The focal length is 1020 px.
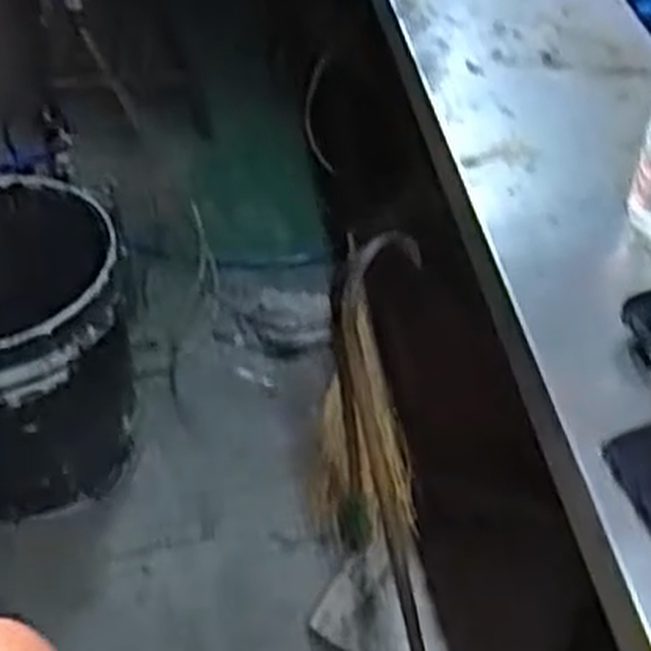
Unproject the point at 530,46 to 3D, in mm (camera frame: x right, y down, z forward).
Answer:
(192, -261, 930)

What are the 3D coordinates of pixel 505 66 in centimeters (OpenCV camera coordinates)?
(16.6, -23.9, 92.1)

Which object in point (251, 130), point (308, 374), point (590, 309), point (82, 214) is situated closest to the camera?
point (590, 309)

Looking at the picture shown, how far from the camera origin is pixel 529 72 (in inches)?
35.74

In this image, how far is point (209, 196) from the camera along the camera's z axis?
1.961 m

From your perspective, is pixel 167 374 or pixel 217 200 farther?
pixel 217 200

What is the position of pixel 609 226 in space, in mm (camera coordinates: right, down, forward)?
(220, -76, 774)

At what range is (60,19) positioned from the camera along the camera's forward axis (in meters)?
1.893

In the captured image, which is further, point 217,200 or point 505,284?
point 217,200

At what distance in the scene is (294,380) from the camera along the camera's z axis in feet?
5.491

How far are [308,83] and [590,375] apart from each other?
3.930 feet

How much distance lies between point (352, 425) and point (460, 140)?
0.403m

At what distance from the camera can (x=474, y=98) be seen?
0.888 m

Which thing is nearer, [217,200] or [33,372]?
[33,372]

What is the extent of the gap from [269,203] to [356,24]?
0.423 m

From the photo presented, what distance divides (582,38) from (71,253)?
2.478 ft

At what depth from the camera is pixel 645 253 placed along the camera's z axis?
0.760 metres

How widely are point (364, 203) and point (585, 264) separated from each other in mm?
1065

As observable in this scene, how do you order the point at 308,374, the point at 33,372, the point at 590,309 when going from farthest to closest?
the point at 308,374 > the point at 33,372 > the point at 590,309

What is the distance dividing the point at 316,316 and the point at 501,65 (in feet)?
2.513

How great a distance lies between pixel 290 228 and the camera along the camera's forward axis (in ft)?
6.301

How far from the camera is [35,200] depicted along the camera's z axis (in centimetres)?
138.3

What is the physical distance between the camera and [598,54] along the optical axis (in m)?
0.927
